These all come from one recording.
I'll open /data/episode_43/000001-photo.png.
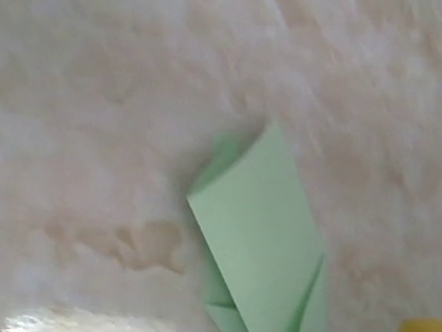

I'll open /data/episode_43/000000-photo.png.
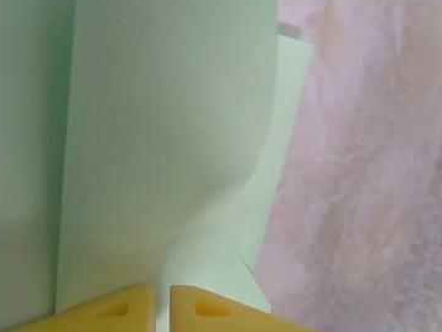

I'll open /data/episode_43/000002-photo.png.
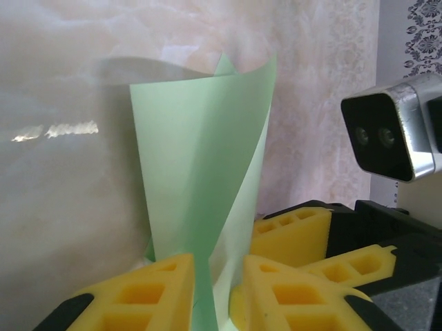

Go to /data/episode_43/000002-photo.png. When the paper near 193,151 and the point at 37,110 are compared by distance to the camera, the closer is the point at 37,110.
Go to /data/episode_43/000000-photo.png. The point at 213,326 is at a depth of 2.9 inches.
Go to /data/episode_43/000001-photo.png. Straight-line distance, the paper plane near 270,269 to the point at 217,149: 3.0 inches.
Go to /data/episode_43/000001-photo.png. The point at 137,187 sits 11.4 inches from the camera.
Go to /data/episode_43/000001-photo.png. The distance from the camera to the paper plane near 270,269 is 13.2 inches.
